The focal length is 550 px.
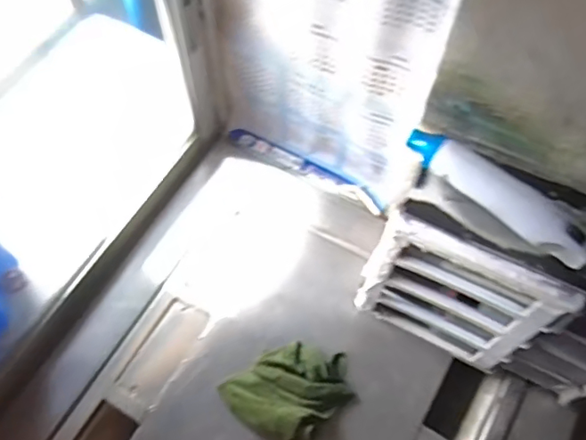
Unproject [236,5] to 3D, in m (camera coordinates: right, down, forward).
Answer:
(-0.077, -0.292, 0.752)

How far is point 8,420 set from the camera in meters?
0.735

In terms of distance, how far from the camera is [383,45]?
2.178 ft

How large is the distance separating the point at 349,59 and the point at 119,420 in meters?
0.575

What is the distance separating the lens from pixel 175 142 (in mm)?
929

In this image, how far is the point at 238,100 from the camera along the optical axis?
913 millimetres

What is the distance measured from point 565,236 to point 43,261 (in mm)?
713

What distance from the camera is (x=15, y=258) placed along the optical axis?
81.6 centimetres

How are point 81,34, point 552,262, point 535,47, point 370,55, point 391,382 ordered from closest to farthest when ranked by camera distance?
point 535,47
point 552,262
point 370,55
point 391,382
point 81,34

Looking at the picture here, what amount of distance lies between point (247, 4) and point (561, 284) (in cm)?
51.7

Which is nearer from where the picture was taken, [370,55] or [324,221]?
[370,55]

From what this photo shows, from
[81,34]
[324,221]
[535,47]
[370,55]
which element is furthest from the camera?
[81,34]

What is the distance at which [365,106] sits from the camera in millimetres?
764

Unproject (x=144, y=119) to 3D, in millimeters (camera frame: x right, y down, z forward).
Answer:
(-256, -173, 944)

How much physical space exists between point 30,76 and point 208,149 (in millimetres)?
321

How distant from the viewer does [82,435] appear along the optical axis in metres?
0.727

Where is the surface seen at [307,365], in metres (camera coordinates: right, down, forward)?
(0.020, 0.201, 0.758)

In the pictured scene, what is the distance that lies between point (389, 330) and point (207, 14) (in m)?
0.514

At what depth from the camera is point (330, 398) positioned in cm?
74.2

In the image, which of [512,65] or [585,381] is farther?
[585,381]

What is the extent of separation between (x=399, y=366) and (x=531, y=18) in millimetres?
484

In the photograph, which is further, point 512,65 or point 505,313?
point 505,313

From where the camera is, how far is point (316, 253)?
0.870 meters
